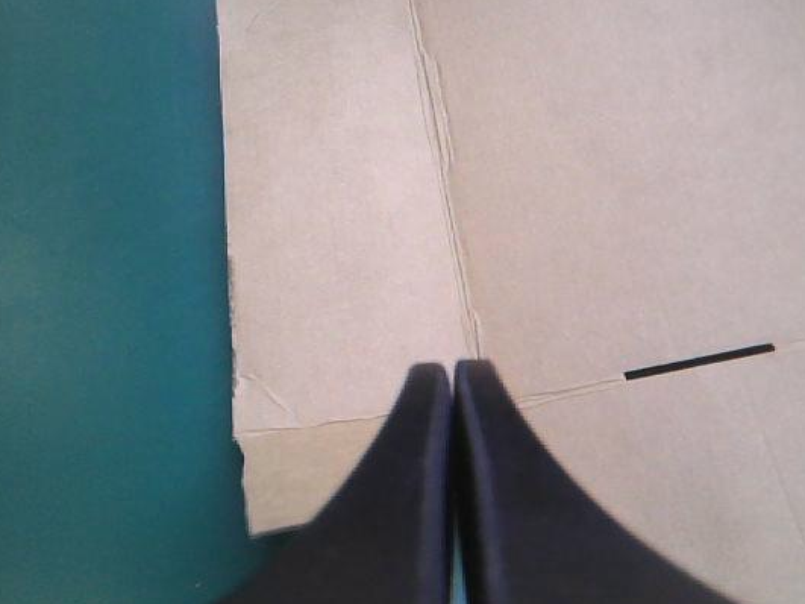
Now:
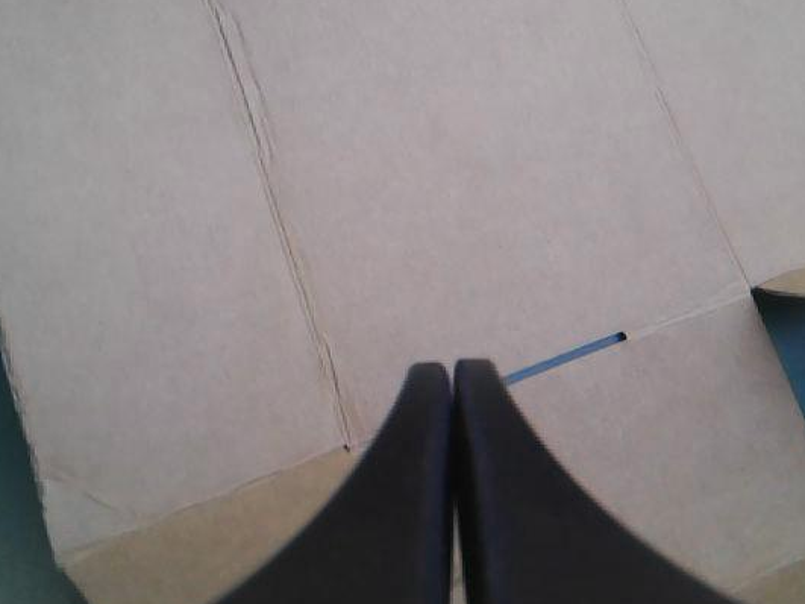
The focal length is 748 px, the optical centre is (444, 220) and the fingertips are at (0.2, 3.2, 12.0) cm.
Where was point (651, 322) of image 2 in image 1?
out of view
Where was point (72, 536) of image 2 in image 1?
[248, 420]
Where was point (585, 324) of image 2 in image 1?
[731, 330]
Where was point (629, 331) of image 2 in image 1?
[779, 343]
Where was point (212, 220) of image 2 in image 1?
[394, 208]
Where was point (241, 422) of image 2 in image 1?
[392, 365]
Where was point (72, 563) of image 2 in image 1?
[243, 439]
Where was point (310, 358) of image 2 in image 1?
[458, 327]
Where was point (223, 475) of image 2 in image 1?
[370, 403]
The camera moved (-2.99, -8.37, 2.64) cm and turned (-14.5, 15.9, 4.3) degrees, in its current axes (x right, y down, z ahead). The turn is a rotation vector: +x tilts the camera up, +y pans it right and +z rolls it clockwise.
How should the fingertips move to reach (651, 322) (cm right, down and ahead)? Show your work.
Match in image 1: out of view, so can't triangulate
Depth by eye ≈ 30.9 cm
Right of the camera = (x - centre x) · depth / focal length = (651 - 444) · 30.9 / 748 = 8.6 cm
Down from the camera = (y - centre y) · depth / focal length = (322 - 220) · 30.9 / 748 = 4.2 cm
From the fingertips = (right, down, depth) - fingertips = (8.6, 4.2, 30.9) - (0.2, 3.2, 12.0) = (8.4, 1.0, 18.9) cm
Between the fingers? no
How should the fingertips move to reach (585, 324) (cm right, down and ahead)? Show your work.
Match in image 1: (731, 330)
Lens distortion: small
With the camera's turn undone = (731, 330) rotated by (14.5, -15.9, -4.3) degrees = (509, 125)
Disparity in y = 125 - 324 = -199 px
Pixels from centre = 125 - 220 = -95 px
Depth = (focal length · move down - pixels from centre · move ahead) / disparity = (748 · (-8.37) - (-95) · 2.64) / (-199) = (-6260.76 - (-250.8)) / (-199) = -6009.96 / (-199) = 30.2 cm
Right of the camera = (x - centre x) · depth / focal length = (585 - 444) · 30.2 / 748 = 5.7 cm
Down from the camera = (y - centre y) · depth / focal length = (324 - 220) · 30.2 / 748 = 4.2 cm
From the fingertips = (right, down, depth) - fingertips = (5.7, 4.2, 30.2) - (0.2, 3.2, 12.0) = (5.5, 1.0, 18.2) cm
Between the fingers? no
